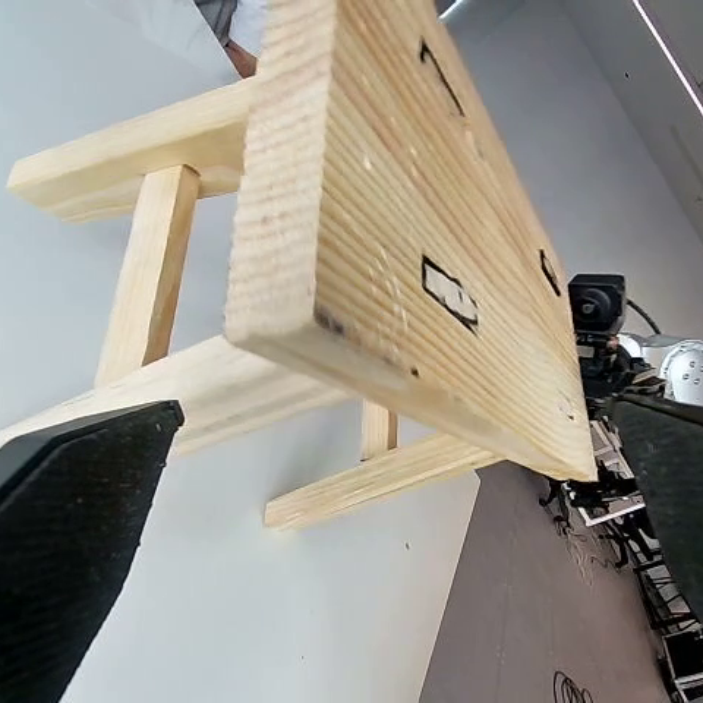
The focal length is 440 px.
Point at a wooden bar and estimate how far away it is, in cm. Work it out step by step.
Pixel: (153, 267)
Endpoints: (120, 271), (179, 284)
Span in the image = √((179 − 120)² + (284 − 271)²) = 60 px
True span ≈ 2.2 cm
Depth = focal length × true span ÷ span in the image = 440 × 2.2 ÷ 60 = 16.1 cm
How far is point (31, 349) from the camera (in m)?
0.262
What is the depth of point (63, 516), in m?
0.065
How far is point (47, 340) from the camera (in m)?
0.273
